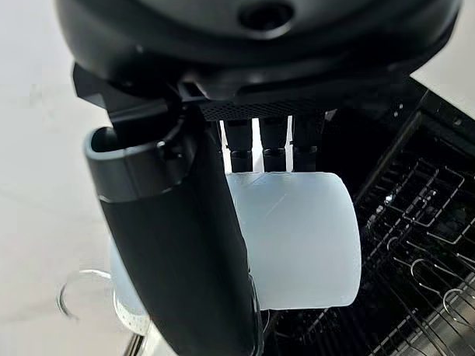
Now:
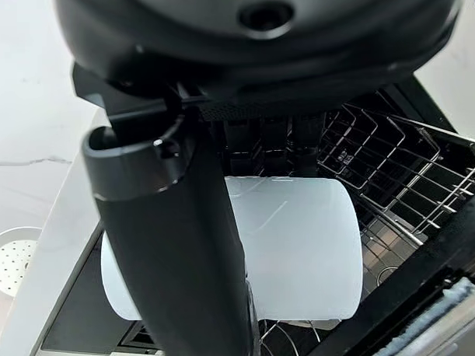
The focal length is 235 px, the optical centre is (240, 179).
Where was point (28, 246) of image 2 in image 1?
hidden
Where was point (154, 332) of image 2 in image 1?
on the gripper
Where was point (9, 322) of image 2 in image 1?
out of view
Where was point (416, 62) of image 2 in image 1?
on the gripper
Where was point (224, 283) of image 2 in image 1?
on the gripper
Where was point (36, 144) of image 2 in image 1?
hidden
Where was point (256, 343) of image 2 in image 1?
on the gripper
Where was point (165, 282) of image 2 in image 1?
on the gripper
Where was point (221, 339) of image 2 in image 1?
on the gripper
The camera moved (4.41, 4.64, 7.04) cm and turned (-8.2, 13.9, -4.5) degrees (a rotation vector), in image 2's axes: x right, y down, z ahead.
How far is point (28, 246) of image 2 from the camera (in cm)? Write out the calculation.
In image 1: hidden, so can't triangulate
Depth by eye ≈ 56.5 cm
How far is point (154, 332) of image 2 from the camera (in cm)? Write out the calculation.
In image 1: it moves with the camera, so can't triangulate
Depth by eye ≈ 7.5 cm
